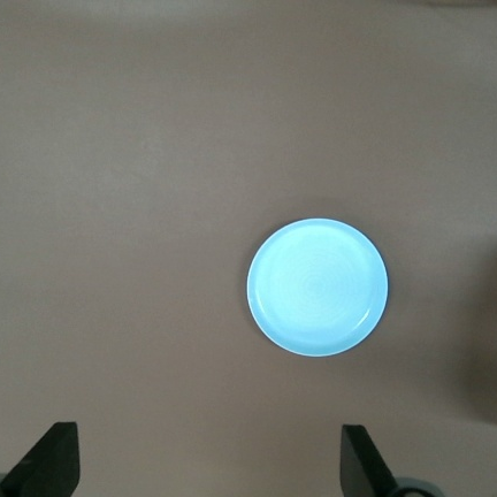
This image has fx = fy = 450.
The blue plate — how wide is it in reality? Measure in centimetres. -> 18.9 centimetres
